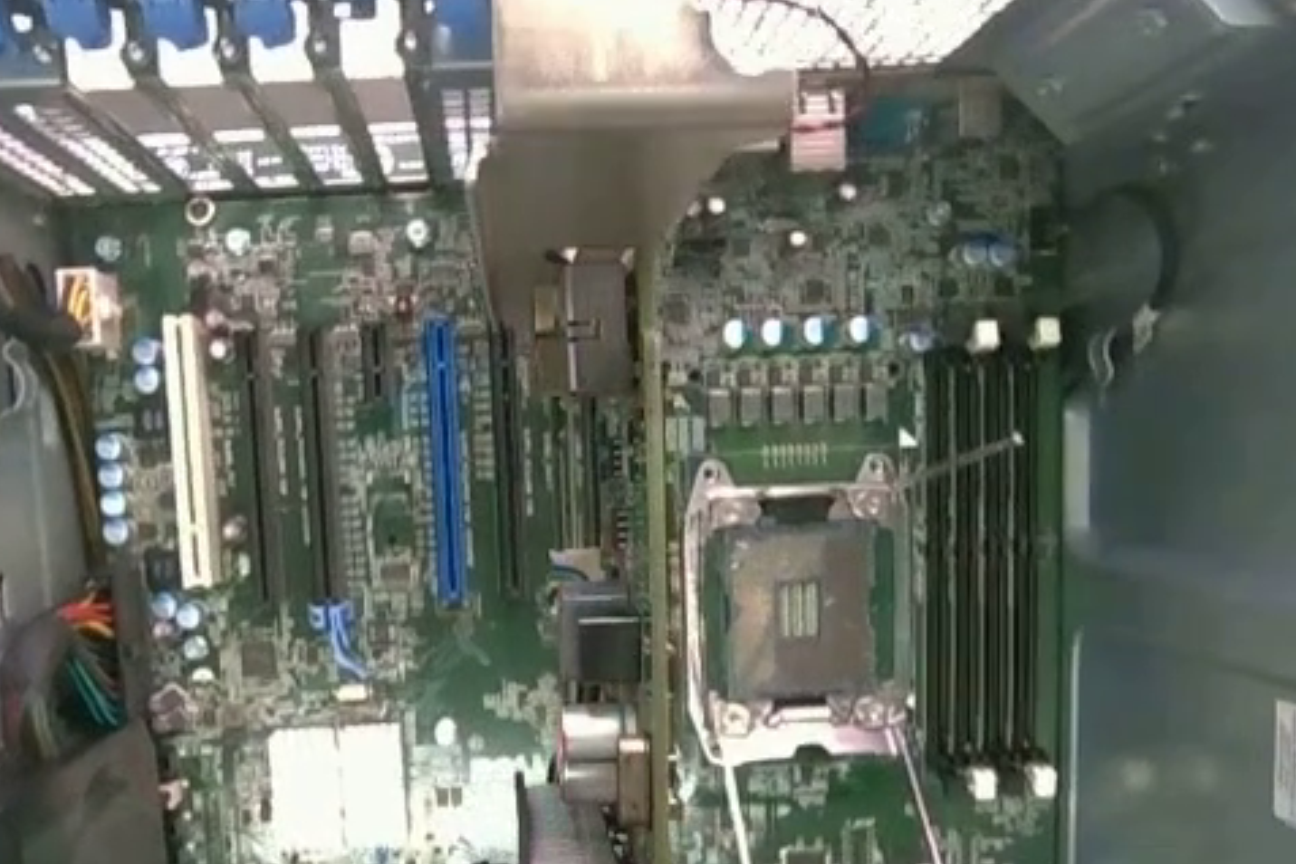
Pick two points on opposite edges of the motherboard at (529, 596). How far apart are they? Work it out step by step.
Actual size: about 30.7 cm
Opposite edges: (150, 643), (1056, 532)
Size in pixels = sqrt((1056 - 150)^2 + (643 - 532)^2) = 913 px
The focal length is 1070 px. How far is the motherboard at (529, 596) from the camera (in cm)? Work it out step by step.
Depth = focal length * actual size / size in pixels = 1070 * 30.7 / 913 = 36.0 cm
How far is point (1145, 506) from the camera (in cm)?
31.4
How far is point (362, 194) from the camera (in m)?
0.345
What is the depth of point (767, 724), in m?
0.361
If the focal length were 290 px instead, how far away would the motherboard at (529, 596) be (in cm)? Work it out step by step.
Depth = focal length * actual size / size in pixels = 290 * 30.7 / 913 = 9.8 cm
